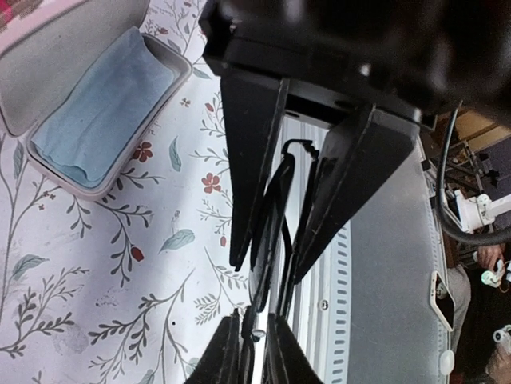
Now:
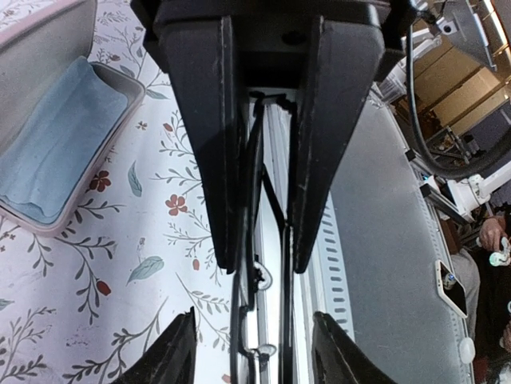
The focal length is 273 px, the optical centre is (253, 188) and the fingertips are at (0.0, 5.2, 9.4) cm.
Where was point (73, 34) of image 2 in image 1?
[128, 4]
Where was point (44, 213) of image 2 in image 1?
[87, 177]
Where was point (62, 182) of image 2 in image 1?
[107, 148]
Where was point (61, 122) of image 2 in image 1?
[109, 90]
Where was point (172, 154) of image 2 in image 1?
[212, 134]
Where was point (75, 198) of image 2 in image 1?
[120, 166]
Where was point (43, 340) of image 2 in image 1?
[74, 298]
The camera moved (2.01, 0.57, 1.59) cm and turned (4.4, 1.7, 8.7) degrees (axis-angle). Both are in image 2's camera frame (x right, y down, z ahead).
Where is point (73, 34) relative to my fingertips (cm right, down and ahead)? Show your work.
In image 1: (128, 4)
Lens distortion: too large to triangulate
Depth ≈ 16.1 cm
Right of the camera ≈ -14.3 cm
Down from the camera ≈ -12.2 cm
Offset = (right, down, depth) − fingertips = (-14.3, -12.2, 16.1) − (0.0, 5.2, 9.4) = (-14.3, -17.4, 6.7) cm
Is that point where the fingertips would close? no
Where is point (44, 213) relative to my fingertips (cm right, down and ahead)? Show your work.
In image 1: (87, 177)
Lens distortion: too large to triangulate
Depth ≈ 13.5 cm
Right of the camera ≈ -13.0 cm
Down from the camera ≈ 1.6 cm
Offset = (right, down, depth) − fingertips = (-13.0, 1.6, 13.5) − (0.0, 5.2, 9.4) = (-13.0, -3.6, 4.1) cm
Is that point where the fingertips would close? no
